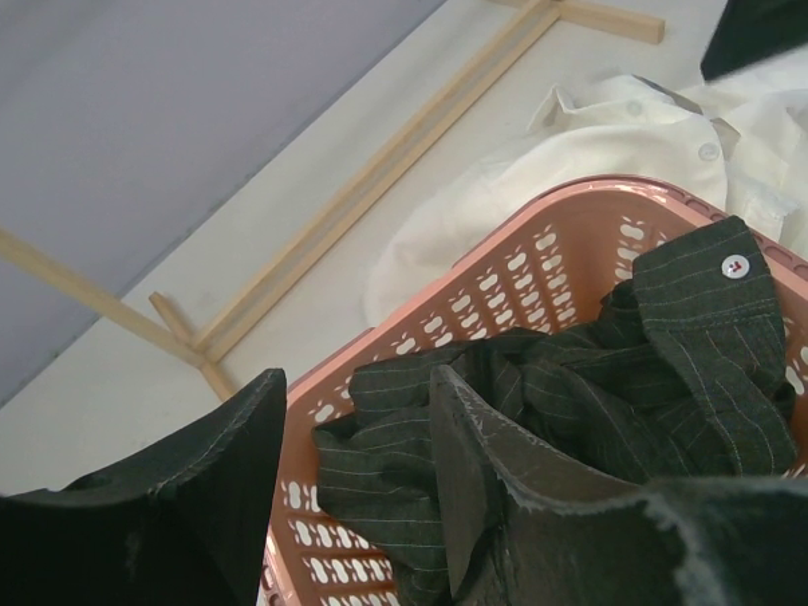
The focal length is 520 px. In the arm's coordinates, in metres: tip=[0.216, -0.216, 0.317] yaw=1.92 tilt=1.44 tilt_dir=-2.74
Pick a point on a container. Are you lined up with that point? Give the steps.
Container: at (542, 274)
Spot straight below the gripper: (519, 536)
Gap right in the image ≈ 0.054 m
Gap up in the image ≈ 0.143 m
Image right, in the arm's axes = (cos(yaw), sin(yaw)) = (cos(1.92), sin(1.92)) = (-0.342, 0.940)
Image up, in the arm's axes = (-sin(yaw), cos(yaw)) = (-0.940, -0.342)
Move = gap right × image right + gap up × image up = 0.054 × (-0.342, 0.940) + 0.143 × (-0.940, -0.342) = (-0.153, 0.002) m
New position = tip + move = (0.216, -0.216) + (-0.153, 0.002) = (0.063, -0.214) m
Distance to move = √((-0.153)² + 0.002²) = 0.153 m
Lined up (within 0.02 m)? 0.153 ≥ 0.02, so no
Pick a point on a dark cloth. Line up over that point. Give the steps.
Dark cloth: at (603, 381)
Spot straight below the gripper: (519, 536)
Gap right in the image ≈ 0.075 m
Gap up in the image ≈ 0.064 m
Image right, in the arm's axes = (cos(yaw), sin(yaw)) = (cos(1.92), sin(1.92)) = (-0.342, 0.940)
Image up, in the arm's axes = (-sin(yaw), cos(yaw)) = (-0.940, -0.342)
Move = gap right × image right + gap up × image up = 0.075 × (-0.342, 0.940) + 0.064 × (-0.940, -0.342) = (-0.086, 0.049) m
New position = tip + move = (0.216, -0.216) + (-0.086, 0.049) = (0.130, -0.167) m
Distance to move = √((-0.086)² + 0.049²) = 0.099 m
Lined up before the move (within 0.02 m)? 0.099 ≥ 0.02, so no
